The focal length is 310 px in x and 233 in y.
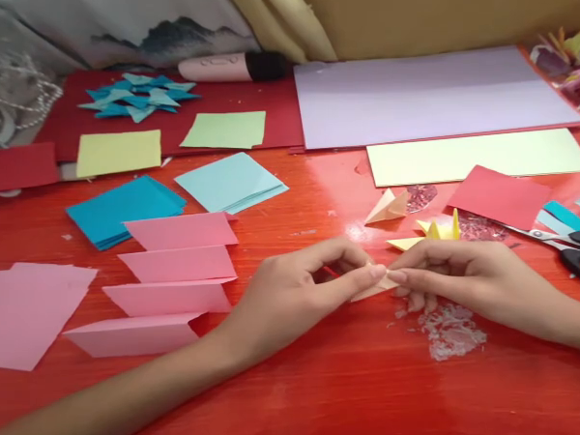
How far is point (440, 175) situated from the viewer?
28.4 cm

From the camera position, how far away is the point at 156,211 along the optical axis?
31.1 centimetres

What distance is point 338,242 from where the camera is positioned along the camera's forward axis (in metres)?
0.184

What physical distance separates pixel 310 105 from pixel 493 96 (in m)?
0.218

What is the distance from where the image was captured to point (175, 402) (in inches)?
6.41

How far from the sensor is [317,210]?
11.06 inches

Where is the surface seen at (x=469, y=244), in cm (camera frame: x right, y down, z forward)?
(10.5, 2.0, 16.2)

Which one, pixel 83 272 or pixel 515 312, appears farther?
pixel 83 272

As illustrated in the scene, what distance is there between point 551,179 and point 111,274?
0.403m

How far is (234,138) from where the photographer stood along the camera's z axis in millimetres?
371

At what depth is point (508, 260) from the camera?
0.499 ft

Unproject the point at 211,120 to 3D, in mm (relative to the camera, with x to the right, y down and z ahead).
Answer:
(-82, -140, 402)

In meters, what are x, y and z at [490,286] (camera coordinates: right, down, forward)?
(0.112, 0.050, 0.149)

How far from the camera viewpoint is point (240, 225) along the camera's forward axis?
0.288 metres

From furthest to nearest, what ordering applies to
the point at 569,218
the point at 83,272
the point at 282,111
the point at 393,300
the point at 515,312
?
1. the point at 282,111
2. the point at 83,272
3. the point at 569,218
4. the point at 393,300
5. the point at 515,312

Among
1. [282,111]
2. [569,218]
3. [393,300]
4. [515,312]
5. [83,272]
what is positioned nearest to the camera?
[515,312]

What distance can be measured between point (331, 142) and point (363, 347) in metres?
0.268

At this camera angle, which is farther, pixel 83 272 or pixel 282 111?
pixel 282 111

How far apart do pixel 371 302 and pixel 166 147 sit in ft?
0.998

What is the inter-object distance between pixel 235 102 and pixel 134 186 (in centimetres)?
18.9

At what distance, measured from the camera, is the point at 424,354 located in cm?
17.2

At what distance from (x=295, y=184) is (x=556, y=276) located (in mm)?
246

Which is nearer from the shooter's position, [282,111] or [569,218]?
[569,218]
